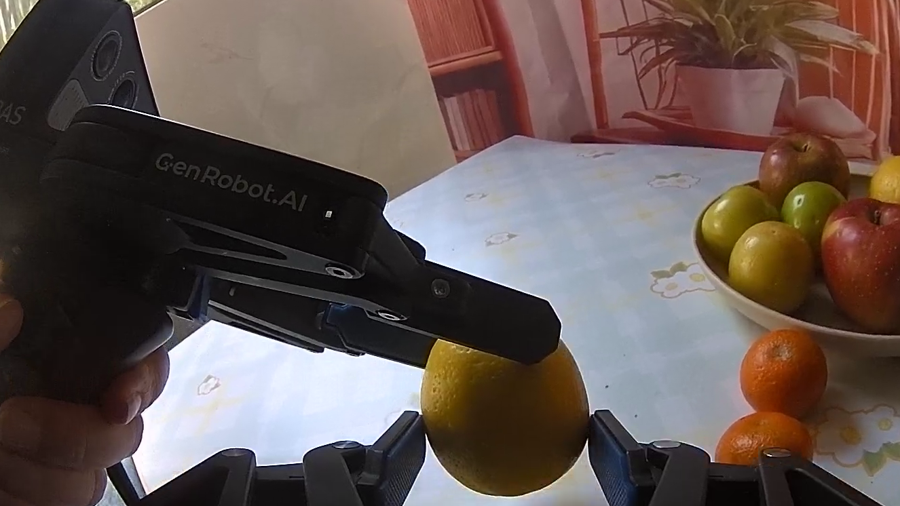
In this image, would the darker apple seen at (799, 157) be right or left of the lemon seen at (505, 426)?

right

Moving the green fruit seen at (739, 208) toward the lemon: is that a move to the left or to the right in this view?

left

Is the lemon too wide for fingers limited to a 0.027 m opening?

yes

